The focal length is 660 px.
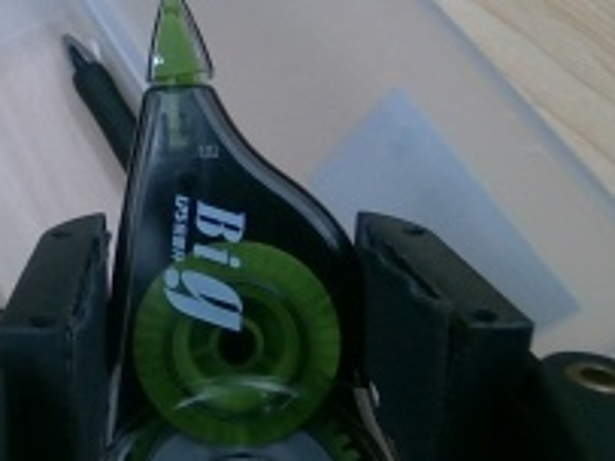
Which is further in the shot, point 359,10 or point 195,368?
point 359,10

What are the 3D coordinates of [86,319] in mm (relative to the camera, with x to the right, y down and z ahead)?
(-27, 11, 77)

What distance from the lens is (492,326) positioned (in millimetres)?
75

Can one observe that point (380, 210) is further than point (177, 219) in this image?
Yes

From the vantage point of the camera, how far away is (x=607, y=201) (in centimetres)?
20.7

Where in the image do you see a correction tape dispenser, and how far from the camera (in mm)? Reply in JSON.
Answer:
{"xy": [222, 295], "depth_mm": 90}

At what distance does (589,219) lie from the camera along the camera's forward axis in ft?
0.67

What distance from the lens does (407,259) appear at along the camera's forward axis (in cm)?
8.9

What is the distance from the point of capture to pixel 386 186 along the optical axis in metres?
0.20

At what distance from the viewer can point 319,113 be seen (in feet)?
0.68

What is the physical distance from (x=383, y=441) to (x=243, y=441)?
0.02 meters

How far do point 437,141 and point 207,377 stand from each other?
13.8 cm

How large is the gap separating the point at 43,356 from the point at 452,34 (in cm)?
18.8

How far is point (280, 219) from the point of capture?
0.09 meters

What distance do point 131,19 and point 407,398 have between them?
0.554 feet

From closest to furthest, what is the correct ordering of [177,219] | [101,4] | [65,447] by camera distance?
[65,447]
[177,219]
[101,4]

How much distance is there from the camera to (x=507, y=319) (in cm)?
7.6

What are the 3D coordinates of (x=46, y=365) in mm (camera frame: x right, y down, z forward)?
(-28, 15, 67)
